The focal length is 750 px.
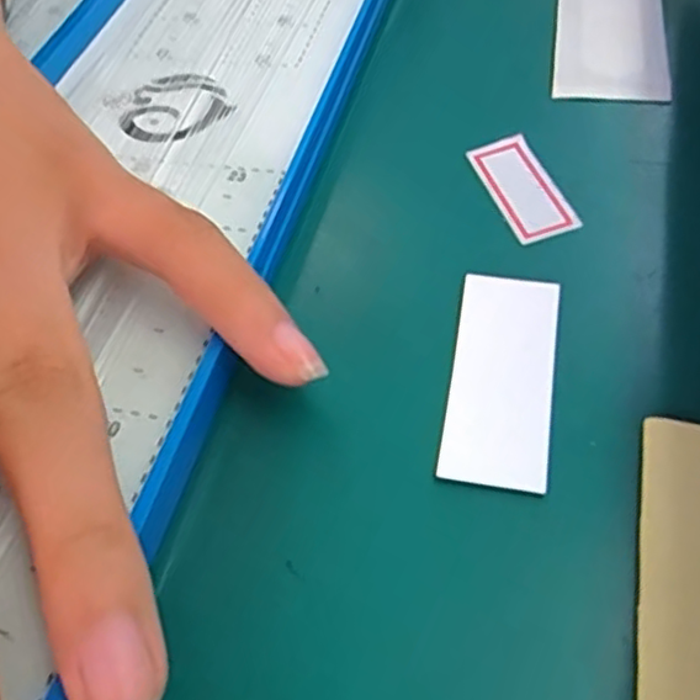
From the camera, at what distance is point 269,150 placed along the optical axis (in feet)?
0.60

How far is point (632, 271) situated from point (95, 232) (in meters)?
0.11

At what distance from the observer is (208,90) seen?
20.6 centimetres

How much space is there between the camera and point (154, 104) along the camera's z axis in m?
0.20

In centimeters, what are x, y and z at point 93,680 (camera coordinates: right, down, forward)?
(-3.4, 4.4, 10.5)

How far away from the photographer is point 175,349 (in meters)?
0.15

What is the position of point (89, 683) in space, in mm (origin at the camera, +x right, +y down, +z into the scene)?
(-35, 44, 105)

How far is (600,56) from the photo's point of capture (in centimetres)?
20.2

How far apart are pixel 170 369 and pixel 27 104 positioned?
0.07 metres

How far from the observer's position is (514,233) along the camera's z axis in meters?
0.17

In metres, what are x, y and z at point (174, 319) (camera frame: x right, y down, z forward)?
(-0.036, -0.007, 0.158)

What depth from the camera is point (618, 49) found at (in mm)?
202

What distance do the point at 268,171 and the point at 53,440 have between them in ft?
0.29

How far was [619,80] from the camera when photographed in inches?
7.54

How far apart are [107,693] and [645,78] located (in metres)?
0.18

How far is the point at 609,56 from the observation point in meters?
0.20
